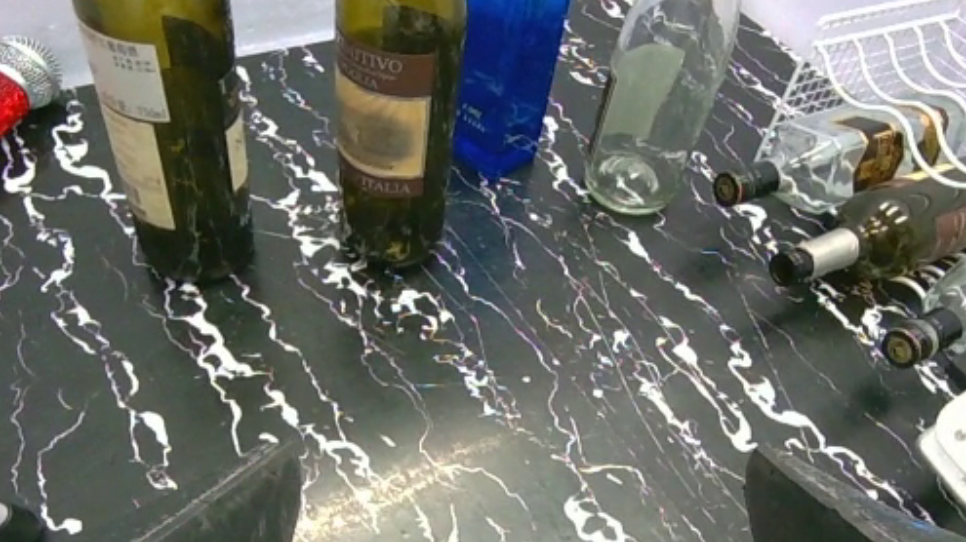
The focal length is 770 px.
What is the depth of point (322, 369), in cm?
48.6
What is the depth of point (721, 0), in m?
0.513
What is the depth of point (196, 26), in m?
0.384
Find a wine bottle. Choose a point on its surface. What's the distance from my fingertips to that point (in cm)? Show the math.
Where the fingertips would meet: pixel (522, 464), depth ≈ 14.9 cm
Wine bottle: pixel (918, 219), depth ≈ 58.2 cm
Forward = object depth - fingertip depth = 58.2 - 14.9 = 43.3 cm
Right of the fingertips ≈ 29.8 cm
Down from the fingertips ≈ -13.5 cm
Straight-line distance = √(forward² + right² + down²) = √(43.3² + 29.8² + (-13.5)²) = 54.3 cm
